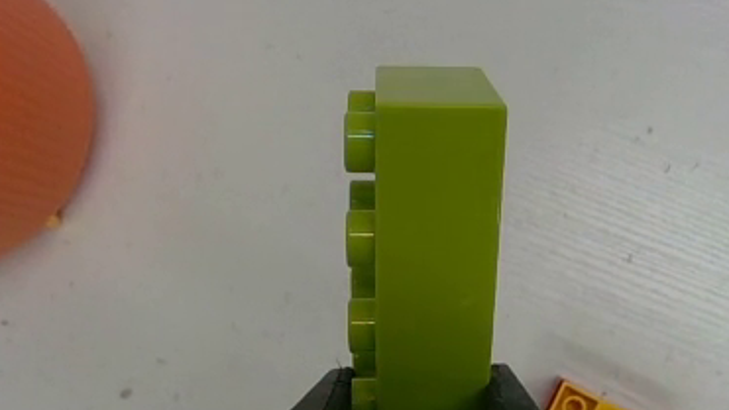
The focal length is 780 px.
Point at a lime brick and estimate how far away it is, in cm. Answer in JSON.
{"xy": [443, 240], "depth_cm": 12.1}
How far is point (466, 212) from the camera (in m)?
0.120
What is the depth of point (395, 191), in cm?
11.7
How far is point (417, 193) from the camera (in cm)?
11.8
